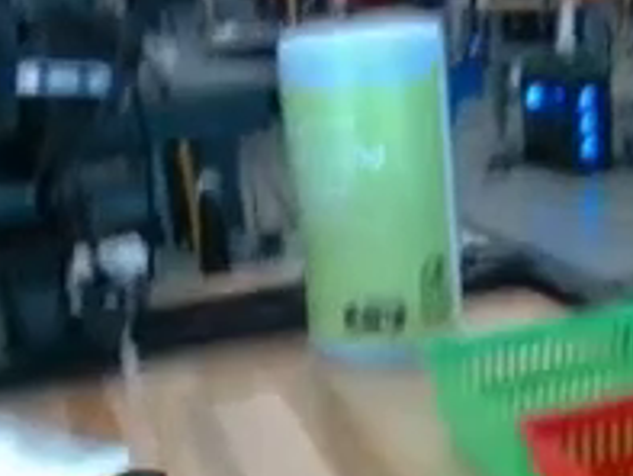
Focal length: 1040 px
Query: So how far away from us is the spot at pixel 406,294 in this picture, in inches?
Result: 26.7
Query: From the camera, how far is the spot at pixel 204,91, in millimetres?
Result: 1434
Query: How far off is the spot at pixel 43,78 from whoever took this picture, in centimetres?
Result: 55.8
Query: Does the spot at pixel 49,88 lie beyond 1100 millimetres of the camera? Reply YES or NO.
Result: NO
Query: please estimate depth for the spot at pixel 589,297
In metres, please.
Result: 0.722
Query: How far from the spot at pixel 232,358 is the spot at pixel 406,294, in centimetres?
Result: 12.9
